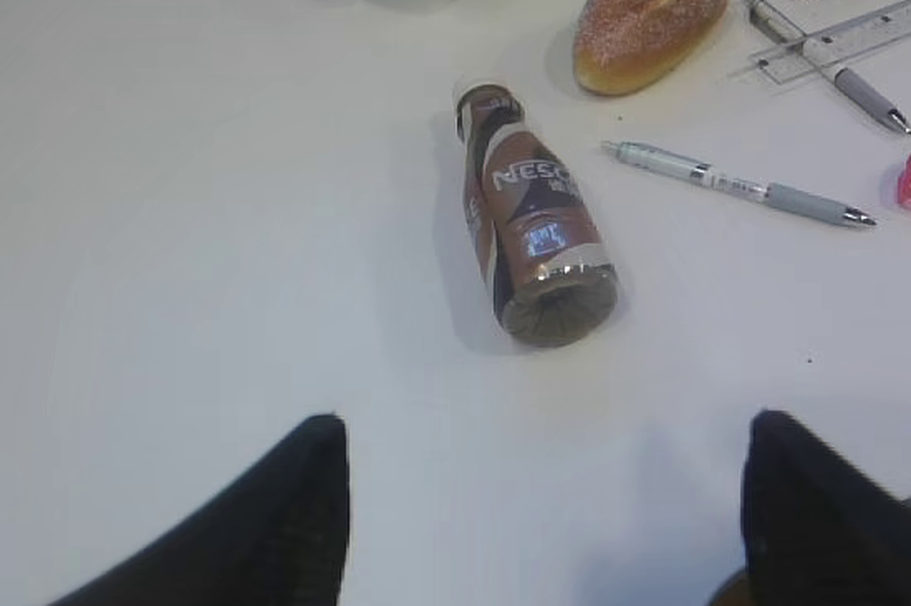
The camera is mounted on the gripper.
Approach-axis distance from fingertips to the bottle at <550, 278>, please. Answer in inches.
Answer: 8.6 inches.
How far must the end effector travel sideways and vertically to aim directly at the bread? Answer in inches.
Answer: Roughly 2.6 inches right and 1.6 inches up.
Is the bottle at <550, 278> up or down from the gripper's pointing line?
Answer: It's down.
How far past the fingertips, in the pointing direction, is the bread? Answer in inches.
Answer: 14.9 inches forward.
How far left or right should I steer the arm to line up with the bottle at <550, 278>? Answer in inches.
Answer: Maybe 0.2 inches right.
